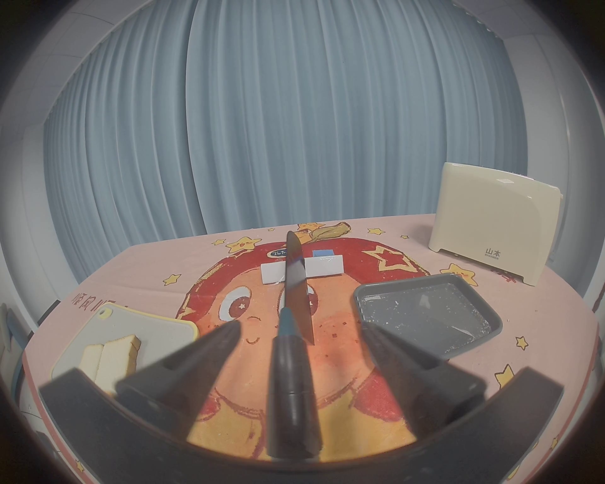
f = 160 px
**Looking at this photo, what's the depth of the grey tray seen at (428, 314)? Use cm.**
14.2 centimeters

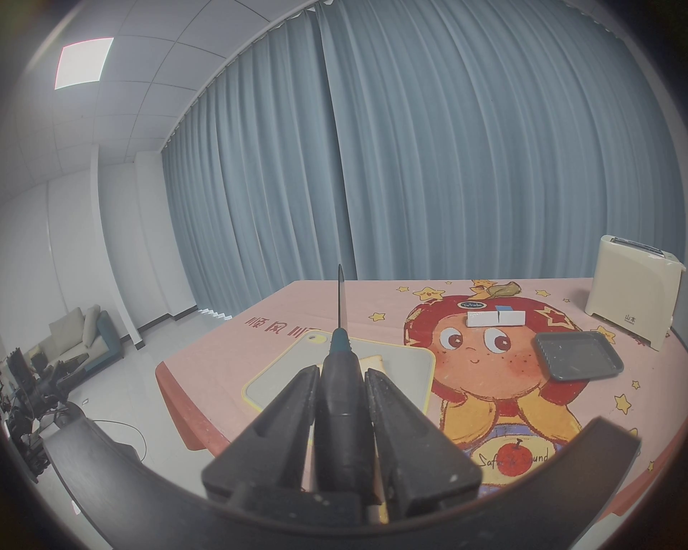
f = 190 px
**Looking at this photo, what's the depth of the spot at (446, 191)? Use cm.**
84.3 centimeters

